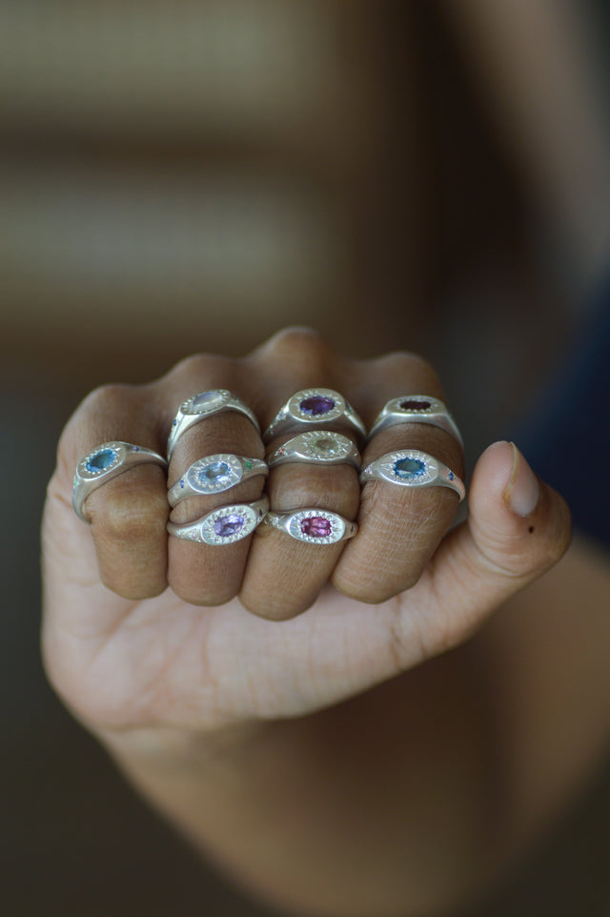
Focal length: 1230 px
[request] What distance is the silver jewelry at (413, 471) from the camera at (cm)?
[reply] About 24.4 centimeters
